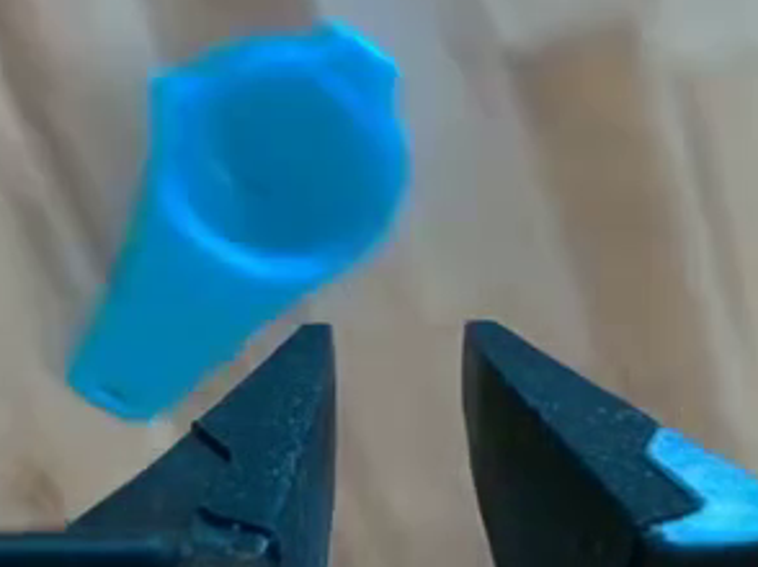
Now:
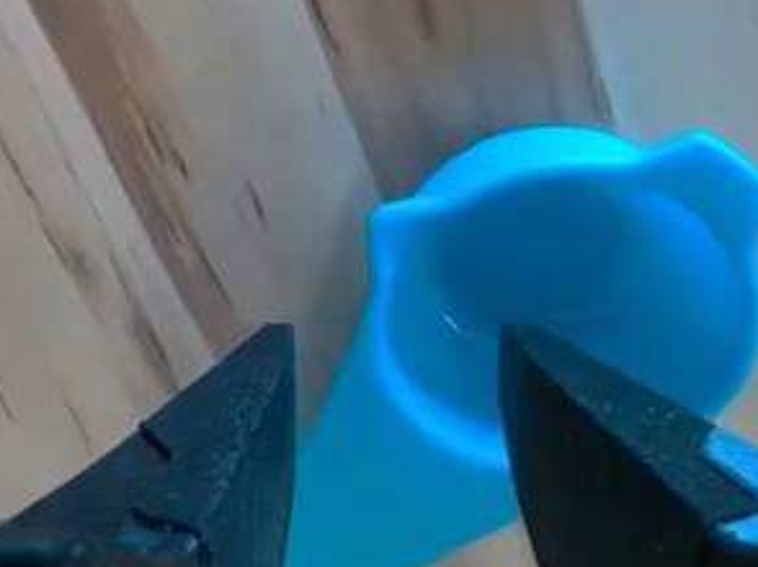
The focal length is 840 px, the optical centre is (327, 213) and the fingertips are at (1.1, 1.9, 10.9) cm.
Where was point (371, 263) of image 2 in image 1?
[159, 124]
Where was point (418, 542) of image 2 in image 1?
[204, 343]
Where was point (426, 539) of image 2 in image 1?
[209, 340]
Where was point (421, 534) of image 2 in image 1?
[205, 336]
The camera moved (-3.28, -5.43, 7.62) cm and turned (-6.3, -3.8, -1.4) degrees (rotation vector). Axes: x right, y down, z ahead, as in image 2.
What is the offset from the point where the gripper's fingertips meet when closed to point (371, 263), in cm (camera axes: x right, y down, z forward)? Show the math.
Same point in image 1: (159, 124)
Lens distortion: small
Corrected for the turn = (159, 124) rotated by (6.3, 3.8, 1.4) degrees = (217, 27)
Parallax in y = 27 - 263 = -236 px
Pixels from centre = 27 - 213 = -186 px
Depth = (focal length × move down - pixels from centre × move ahead) / parallax = (840 × (-5.43) - (-186) × 7.62) / (-236) = (-4561.2 - (-1417.32)) / (-236) = -3143.88 / (-236) = 13.3 cm
Right of the camera = (x - centre x) × depth / focal length = (371 - 327) × 13.3 / 840 = 0.7 cm
Down from the camera = (y - centre y) × depth / focal length = (263 - 213) × 13.3 / 840 = 0.8 cm
Offset = (right, down, depth) - fingertips = (0.7, 0.8, 13.3) - (1.1, 1.9, 10.9) = (-0.4, -1.1, 2.4) cm
Between the fingers? no
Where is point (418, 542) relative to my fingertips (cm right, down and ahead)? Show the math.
Same point in image 1: (204, 343)
Lens distortion: small
Corrected for the turn = (204, 343) rotated by (6.3, 3.8, 1.4) degrees = (260, 247)
Parallax in y = 247 - 542 = -295 px
Pixels from centre = 247 - 213 = 34 px
Depth = (focal length × move down - pixels from centre × move ahead) / parallax = (840 × (-5.43) - 34 × 7.62) / (-295) = (-4561.2 - 259.08) / (-295) = -4820.28 / (-295) = 16.3 cm
Right of the camera = (x - centre x) × depth / focal length = (418 - 327) × 16.3 / 840 = 1.8 cm
Down from the camera = (y - centre y) × depth / focal length = (542 - 213) × 16.3 / 840 = 6.4 cm
Offset = (right, down, depth) - fingertips = (1.8, 6.4, 16.3) - (1.1, 1.9, 10.9) = (0.7, 4.5, 5.4) cm
Between the fingers? no
